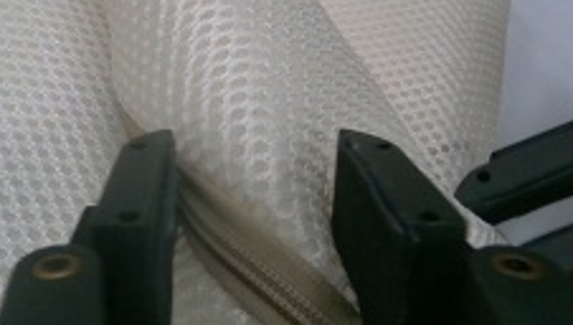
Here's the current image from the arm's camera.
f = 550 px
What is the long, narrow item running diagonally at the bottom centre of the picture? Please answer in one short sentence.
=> It is a beige zipper.
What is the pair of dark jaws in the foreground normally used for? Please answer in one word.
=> Gripping
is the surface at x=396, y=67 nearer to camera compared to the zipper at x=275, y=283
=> no
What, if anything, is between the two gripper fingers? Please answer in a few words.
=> White mesh fabric
